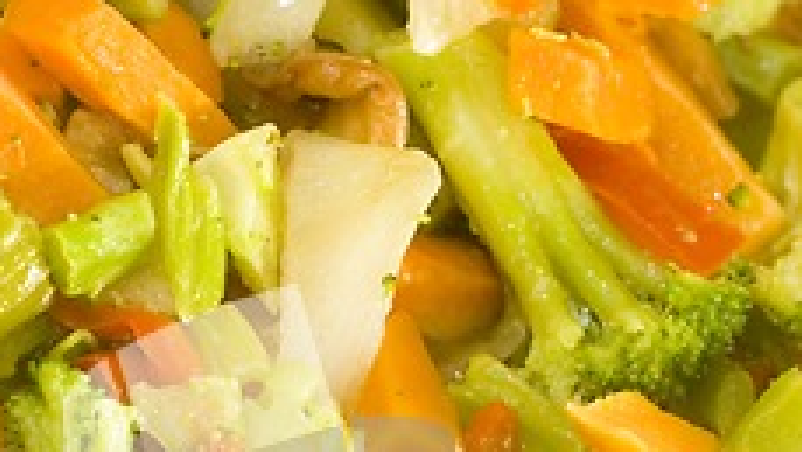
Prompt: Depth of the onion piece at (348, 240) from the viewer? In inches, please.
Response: 15.9 inches

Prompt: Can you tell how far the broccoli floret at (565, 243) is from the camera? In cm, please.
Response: 42.0 centimeters

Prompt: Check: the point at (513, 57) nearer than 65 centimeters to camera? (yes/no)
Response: Yes

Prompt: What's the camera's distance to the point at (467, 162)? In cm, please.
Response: 41.8 centimeters

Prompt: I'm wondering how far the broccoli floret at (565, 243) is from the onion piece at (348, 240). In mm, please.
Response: 33 millimeters

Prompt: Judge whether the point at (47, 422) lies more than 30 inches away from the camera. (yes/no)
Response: No

